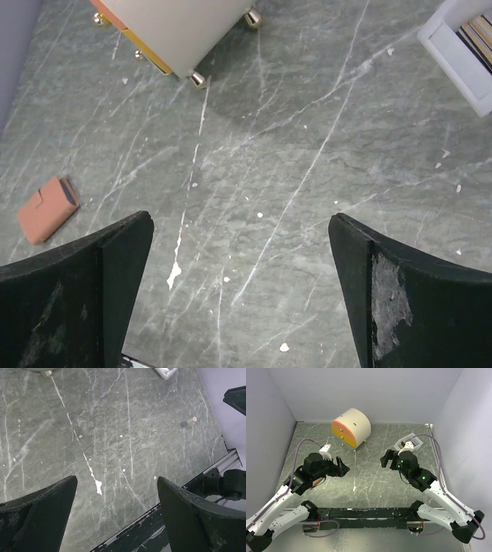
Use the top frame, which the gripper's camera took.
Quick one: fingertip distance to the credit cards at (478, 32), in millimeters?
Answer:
367 mm
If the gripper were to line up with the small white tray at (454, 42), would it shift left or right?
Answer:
Right
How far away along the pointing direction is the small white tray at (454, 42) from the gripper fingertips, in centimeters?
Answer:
23.6 cm
